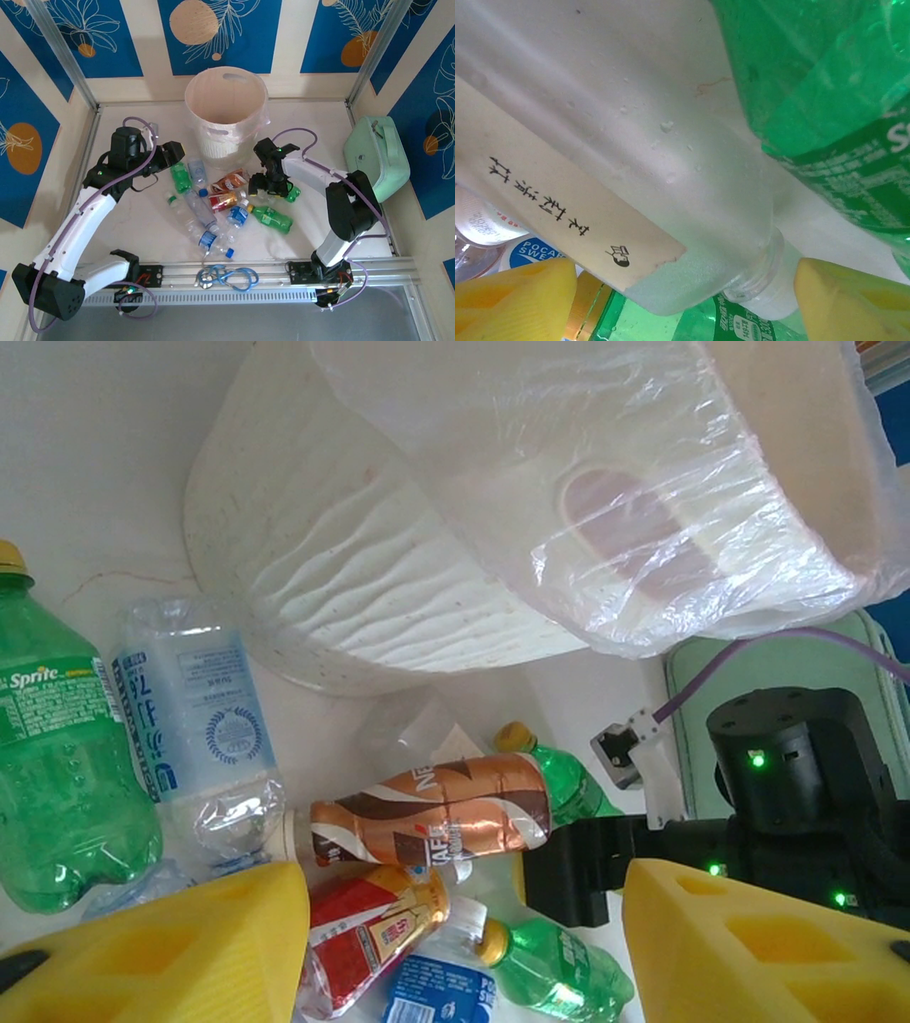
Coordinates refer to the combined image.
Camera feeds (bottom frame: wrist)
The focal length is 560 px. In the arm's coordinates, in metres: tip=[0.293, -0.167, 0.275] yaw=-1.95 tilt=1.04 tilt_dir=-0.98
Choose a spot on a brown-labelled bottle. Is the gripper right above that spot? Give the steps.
Brown-labelled bottle: pixel (434, 824)
Where the gripper would land: (131, 885)
Offset right in the image: about 0.137 m
Offset up in the image: about 0.031 m
Image right, in the arm's axes = (cos(yaw), sin(yaw)) = (cos(-1.95), sin(-1.95)) = (-0.370, -0.929)
Image up, in the arm's axes = (-sin(yaw), cos(yaw)) = (0.929, -0.370)
Move = offset right * image right + offset up * image up = 0.137 * (-0.370, -0.929) + 0.031 * (0.929, -0.370) = (-0.022, -0.139) m
Target = tip + move = (0.293, -0.167) + (-0.022, -0.139) = (0.271, -0.306) m
Length of the move = sqrt((-0.022)^2 + (-0.139)^2) = 0.141 m
Lined up (within 0.02 m)? 0.141 >= 0.02, so no
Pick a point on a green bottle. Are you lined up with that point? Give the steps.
Green bottle: pixel (64, 782)
Where the gripper would land: (131, 885)
Offset right in the image: about -0.033 m
Offset up in the image: about 0.041 m
Image right, in the arm's axes = (cos(yaw), sin(yaw)) = (cos(-1.95), sin(-1.95)) = (-0.370, -0.929)
Image up, in the arm's axes = (-sin(yaw), cos(yaw)) = (0.929, -0.370)
Move = offset right * image right + offset up * image up = -0.033 * (-0.370, -0.929) + 0.041 * (0.929, -0.370) = (0.050, 0.015) m
Target = tip + move = (0.293, -0.167) + (0.050, 0.015) = (0.343, -0.152) m
Length of the move = sqrt(0.050^2 + 0.015^2) = 0.052 m
Lined up (within 0.02 m)? 0.052 >= 0.02, so no
